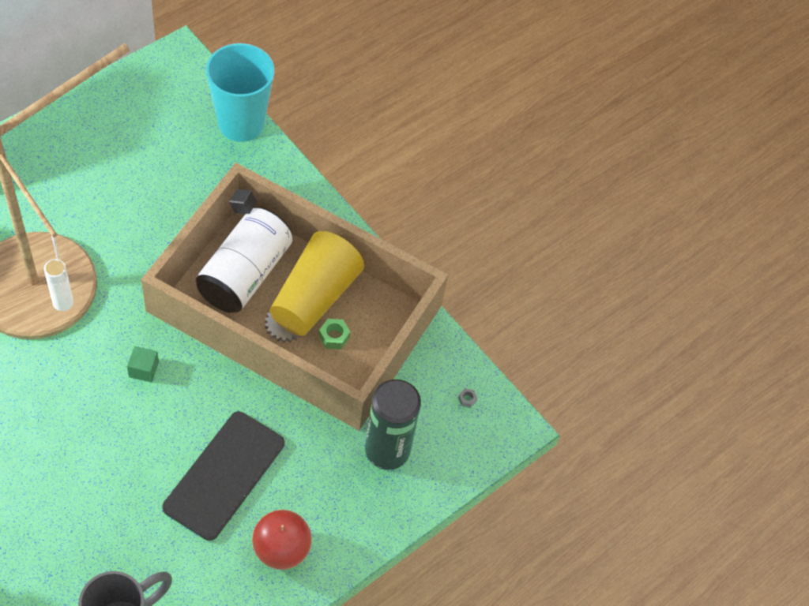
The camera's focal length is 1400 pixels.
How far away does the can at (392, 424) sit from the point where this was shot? 4.9 feet
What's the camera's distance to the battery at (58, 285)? 4.7 feet
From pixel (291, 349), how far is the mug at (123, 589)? 1.2 feet
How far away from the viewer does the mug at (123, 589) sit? 4.8 feet
